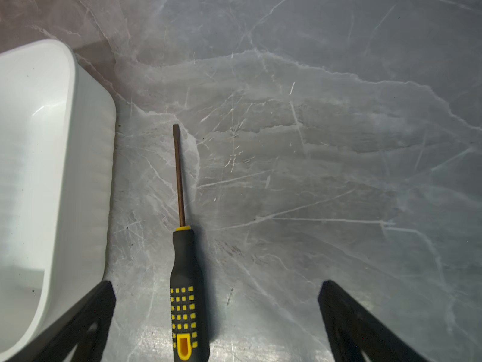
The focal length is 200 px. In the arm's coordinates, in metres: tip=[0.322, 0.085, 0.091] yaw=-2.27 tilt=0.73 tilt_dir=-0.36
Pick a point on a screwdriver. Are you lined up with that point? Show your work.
Screwdriver: at (191, 348)
Going straight down, the gripper lands at: (244, 260)
Error right in the picture: about -0.035 m
Error up in the picture: about -0.052 m
Picture right, in the arm's axes = (cos(yaw), sin(yaw)) = (cos(-2.27), sin(-2.27)) = (-0.644, -0.765)
Picture up, in the arm's axes = (-sin(yaw), cos(yaw)) = (0.765, -0.644)
Move = error right * picture right + error up * picture up = -0.035 * (-0.644, -0.765) + (-0.052) * (0.765, -0.644) = (-0.017, 0.060) m
Target = tip + move = (0.322, 0.085) + (-0.017, 0.060) = (0.305, 0.145) m
Length of the move = sqrt((-0.017)^2 + 0.060^2) = 0.062 m
Lined up (within 0.02 m)? 0.062 >= 0.02, so no
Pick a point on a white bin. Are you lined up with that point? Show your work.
White bin: at (24, 161)
Going straight down, the gripper lands at: (244, 260)
Error right in the picture: about -0.272 m
Error up in the picture: about 0.100 m
Picture right, in the arm's axes = (cos(yaw), sin(yaw)) = (cos(-2.27), sin(-2.27)) = (-0.644, -0.765)
Picture up, in the arm's axes = (-sin(yaw), cos(yaw)) = (0.765, -0.644)
Move = error right * picture right + error up * picture up = -0.272 * (-0.644, -0.765) + 0.100 * (0.765, -0.644) = (0.252, 0.144) m
Target = tip + move = (0.322, 0.085) + (0.252, 0.144) = (0.574, 0.229) m
Length of the move = sqrt(0.252^2 + 0.144^2) = 0.290 m
Lined up (within 0.02 m)? 0.290 >= 0.02, so no
